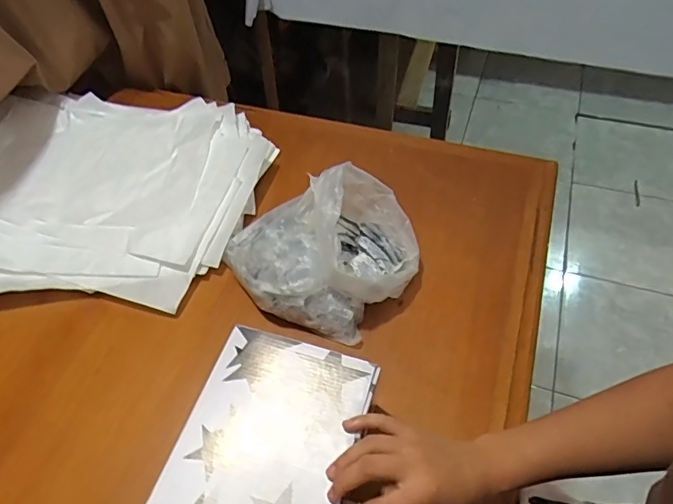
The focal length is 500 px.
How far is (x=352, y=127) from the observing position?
32.25 inches

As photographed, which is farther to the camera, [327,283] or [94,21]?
[94,21]

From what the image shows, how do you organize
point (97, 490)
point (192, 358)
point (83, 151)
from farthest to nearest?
point (83, 151) → point (192, 358) → point (97, 490)

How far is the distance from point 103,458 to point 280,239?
1.010 ft

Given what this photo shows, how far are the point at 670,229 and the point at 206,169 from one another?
4.692 ft

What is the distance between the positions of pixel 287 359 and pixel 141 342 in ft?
0.764

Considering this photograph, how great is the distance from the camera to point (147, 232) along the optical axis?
2.153 feet

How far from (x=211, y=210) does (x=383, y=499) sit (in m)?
0.440

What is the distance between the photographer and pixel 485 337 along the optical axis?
0.586 meters

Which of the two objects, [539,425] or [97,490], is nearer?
[539,425]

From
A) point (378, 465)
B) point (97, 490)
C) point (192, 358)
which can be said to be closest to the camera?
point (378, 465)

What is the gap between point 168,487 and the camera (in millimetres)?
410

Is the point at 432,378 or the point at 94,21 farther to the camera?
the point at 94,21

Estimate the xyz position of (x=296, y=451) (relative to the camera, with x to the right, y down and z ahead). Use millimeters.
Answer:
(-34, 170, 425)

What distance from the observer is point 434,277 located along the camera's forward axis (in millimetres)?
639

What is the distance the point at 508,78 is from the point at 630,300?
0.942 m

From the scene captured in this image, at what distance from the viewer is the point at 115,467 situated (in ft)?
1.762

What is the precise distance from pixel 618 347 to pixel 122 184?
126.6 cm

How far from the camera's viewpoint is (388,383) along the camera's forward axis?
55.7 centimetres

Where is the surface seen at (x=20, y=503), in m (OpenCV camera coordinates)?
(-0.326, 0.260, 0.511)

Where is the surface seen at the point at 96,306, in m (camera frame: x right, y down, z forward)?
(-0.299, 0.068, 0.619)

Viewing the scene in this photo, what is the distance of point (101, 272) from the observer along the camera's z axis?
635 millimetres

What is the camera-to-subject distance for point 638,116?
1.847 m
